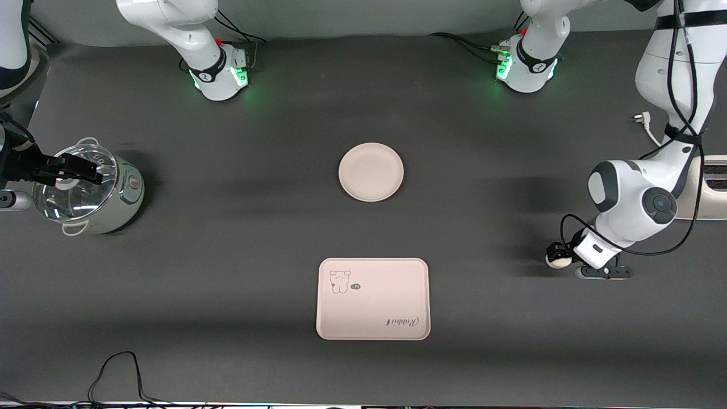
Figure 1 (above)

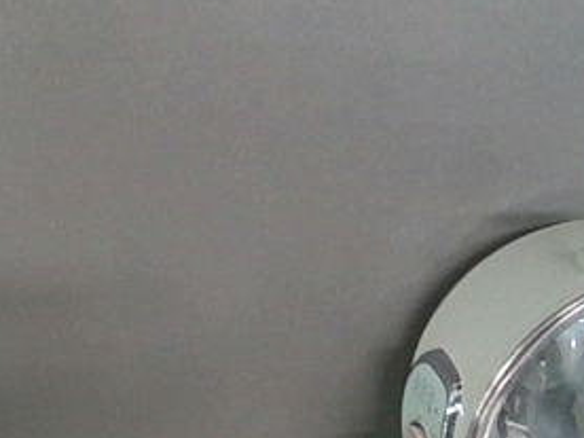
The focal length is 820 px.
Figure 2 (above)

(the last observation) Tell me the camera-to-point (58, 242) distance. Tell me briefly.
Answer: The estimated depth of point (58, 242) from the camera is 55.0 centimetres.
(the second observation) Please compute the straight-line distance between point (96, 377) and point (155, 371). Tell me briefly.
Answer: The vector from point (96, 377) to point (155, 371) has a length of 4.3 centimetres.
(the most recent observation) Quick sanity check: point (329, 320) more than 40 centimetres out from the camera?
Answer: yes
